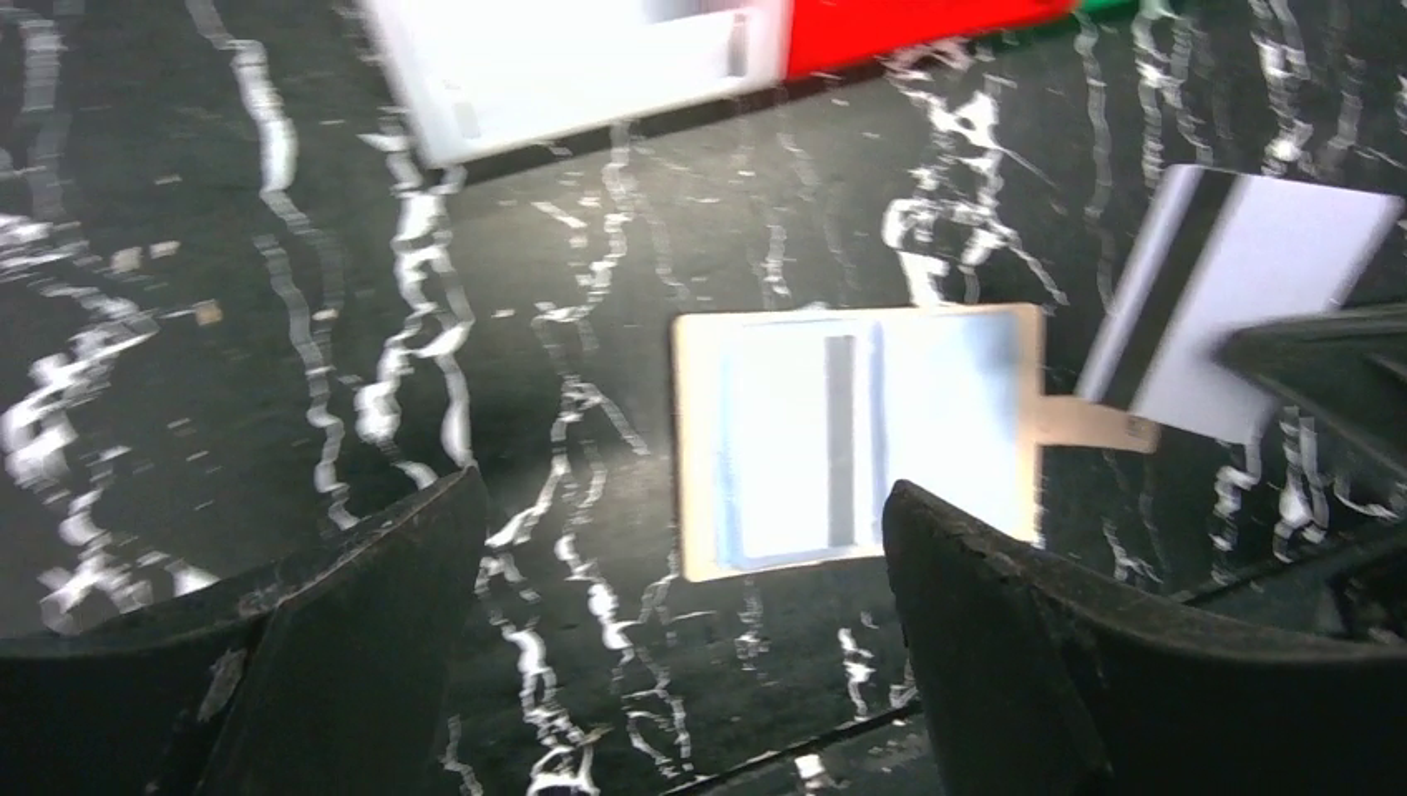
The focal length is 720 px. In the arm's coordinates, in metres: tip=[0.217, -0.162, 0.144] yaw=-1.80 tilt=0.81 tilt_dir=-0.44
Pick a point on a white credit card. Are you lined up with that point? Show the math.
White credit card: pixel (1258, 244)
Spot straight below the gripper: (611, 421)
Gap right in the picture ≈ 0.196 m
Gap up in the picture ≈ 0.062 m
Picture right, in the arm's axes = (cos(yaw), sin(yaw)) = (cos(-1.80), sin(-1.80)) = (-0.227, -0.974)
Picture up, in the arm's axes = (-sin(yaw), cos(yaw)) = (0.974, -0.227)
Move = gap right × picture right + gap up × picture up = 0.196 × (-0.227, -0.974) + 0.062 × (0.974, -0.227) = (0.016, -0.205) m
Target = tip + move = (0.217, -0.162) + (0.016, -0.205) = (0.233, -0.367) m
Distance to move = √(0.016² + (-0.205)²) = 0.206 m
Lined up (within 0.02 m)? 0.206 ≥ 0.02, so no
